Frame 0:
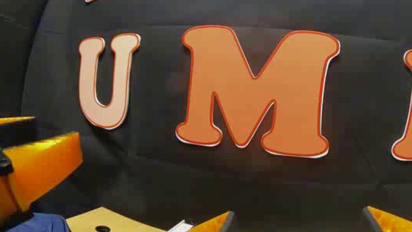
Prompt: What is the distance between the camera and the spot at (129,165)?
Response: Roughly 68.7 centimeters.

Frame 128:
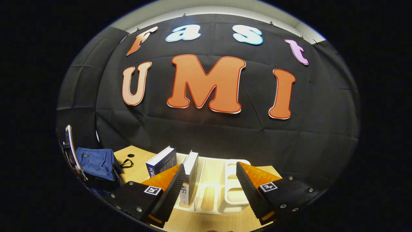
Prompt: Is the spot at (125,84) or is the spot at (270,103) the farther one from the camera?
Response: The spot at (125,84).

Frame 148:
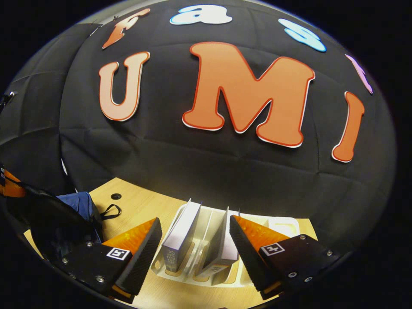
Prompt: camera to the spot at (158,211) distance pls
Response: Roughly 48.4 centimeters.

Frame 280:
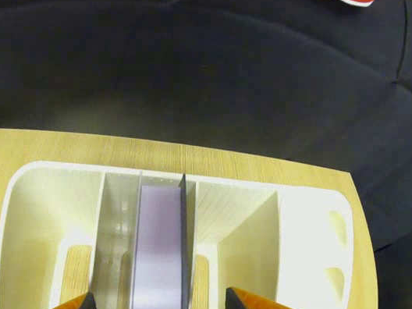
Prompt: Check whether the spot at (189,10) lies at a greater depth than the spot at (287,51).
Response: No.

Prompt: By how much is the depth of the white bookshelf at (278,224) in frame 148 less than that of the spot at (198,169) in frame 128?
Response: 8.3 centimeters.

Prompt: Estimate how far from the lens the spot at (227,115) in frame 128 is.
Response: Roughly 43.4 centimeters.

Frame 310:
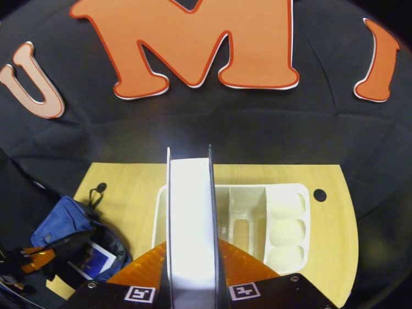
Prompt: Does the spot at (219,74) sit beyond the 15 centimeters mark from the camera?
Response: Yes.

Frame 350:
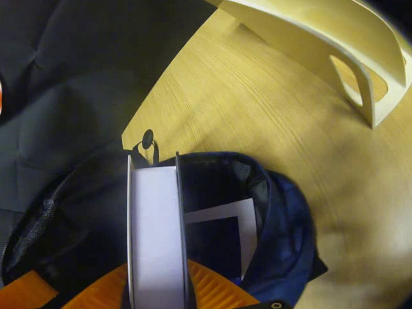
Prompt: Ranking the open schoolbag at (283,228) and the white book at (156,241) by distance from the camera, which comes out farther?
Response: The open schoolbag.

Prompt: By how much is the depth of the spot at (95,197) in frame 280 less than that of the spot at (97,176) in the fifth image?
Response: 45.4 centimeters.

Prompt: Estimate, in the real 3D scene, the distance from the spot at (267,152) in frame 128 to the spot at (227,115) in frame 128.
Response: Roughly 32.4 centimeters.

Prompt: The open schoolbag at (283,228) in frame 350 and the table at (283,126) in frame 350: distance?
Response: Roughly 14.5 centimeters.

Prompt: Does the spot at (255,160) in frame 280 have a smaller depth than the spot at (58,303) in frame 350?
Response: No.

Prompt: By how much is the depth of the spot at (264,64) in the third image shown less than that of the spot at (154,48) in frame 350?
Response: 15.0 centimeters.

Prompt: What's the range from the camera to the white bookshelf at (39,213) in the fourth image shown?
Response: Roughly 22.7 centimeters.

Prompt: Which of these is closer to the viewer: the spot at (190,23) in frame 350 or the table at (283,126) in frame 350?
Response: The table at (283,126) in frame 350.

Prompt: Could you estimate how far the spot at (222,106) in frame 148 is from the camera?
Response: Roughly 33.2 centimeters.

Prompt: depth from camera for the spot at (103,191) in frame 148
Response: Roughly 51.0 centimeters.

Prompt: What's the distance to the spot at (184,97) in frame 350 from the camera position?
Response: Roughly 41.7 centimeters.

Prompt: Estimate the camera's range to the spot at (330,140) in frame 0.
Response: Roughly 43.7 centimeters.

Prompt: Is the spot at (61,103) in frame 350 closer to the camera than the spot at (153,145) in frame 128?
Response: Yes.

